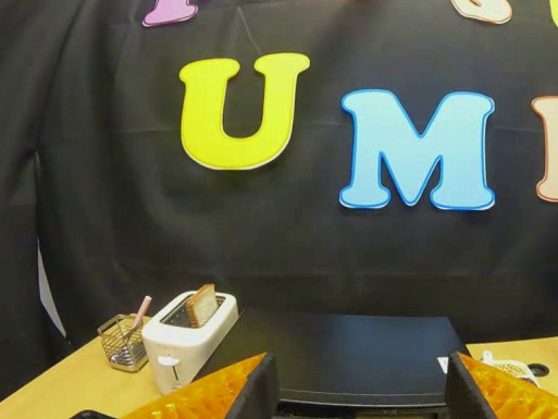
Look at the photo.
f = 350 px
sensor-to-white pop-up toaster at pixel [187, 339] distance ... 18.6 in.
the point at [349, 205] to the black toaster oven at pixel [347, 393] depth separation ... 18.0 in.
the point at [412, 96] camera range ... 28.4 in.
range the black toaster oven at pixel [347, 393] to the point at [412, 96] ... 27.7 in.
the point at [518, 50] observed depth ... 25.5 in.
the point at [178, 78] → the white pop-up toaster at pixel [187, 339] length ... 28.1 in.
